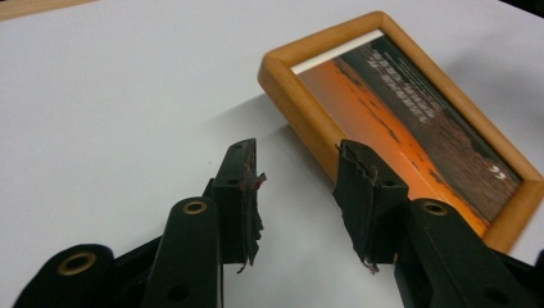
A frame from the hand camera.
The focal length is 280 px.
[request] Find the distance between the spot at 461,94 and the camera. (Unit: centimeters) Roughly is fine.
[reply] 20 centimeters
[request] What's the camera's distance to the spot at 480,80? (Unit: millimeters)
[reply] 278 millimeters
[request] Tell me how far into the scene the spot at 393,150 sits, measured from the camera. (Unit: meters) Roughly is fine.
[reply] 0.16 meters
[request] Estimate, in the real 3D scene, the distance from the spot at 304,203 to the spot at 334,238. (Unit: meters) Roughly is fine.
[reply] 0.03 meters
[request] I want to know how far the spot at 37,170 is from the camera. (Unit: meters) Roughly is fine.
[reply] 0.17 meters
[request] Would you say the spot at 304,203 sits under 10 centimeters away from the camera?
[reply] no
